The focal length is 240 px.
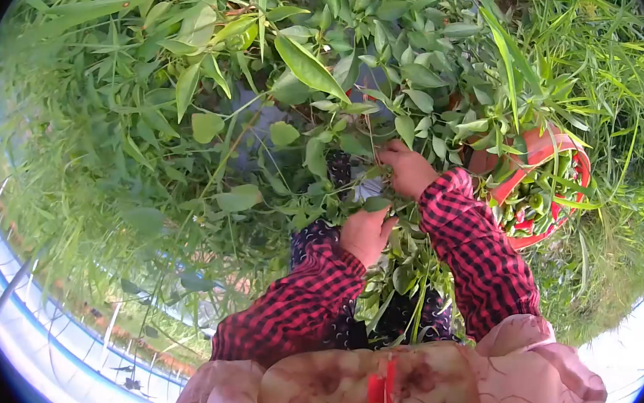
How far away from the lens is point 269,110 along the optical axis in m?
0.67

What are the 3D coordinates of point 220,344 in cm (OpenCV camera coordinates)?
(-12.2, 17.2, 23.6)

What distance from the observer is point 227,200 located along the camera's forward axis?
0.33 meters

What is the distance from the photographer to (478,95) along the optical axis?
0.987 feet

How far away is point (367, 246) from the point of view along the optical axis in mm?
339

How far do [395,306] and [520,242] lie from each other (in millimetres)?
378

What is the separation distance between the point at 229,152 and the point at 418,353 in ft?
1.33

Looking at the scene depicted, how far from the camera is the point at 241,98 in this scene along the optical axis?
49.0 cm

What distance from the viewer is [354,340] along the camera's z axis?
367mm

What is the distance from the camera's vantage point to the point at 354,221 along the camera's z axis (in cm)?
35.1

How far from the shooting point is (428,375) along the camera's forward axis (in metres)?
0.16

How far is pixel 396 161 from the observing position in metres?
0.37

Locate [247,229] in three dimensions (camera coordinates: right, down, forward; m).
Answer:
(-0.236, 0.091, 0.740)

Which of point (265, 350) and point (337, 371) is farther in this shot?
point (265, 350)

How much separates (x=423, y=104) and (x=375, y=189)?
1.702ft

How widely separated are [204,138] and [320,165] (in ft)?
0.76

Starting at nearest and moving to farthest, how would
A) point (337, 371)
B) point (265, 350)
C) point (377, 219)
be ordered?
point (337, 371), point (265, 350), point (377, 219)

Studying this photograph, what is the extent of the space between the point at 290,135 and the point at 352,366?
14.35 inches

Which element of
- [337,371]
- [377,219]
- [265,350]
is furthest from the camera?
[377,219]

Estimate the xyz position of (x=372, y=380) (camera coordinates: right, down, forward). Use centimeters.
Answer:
(3.4, 12.2, 12.9)

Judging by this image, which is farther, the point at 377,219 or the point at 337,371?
the point at 377,219

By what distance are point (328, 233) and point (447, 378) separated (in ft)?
1.07
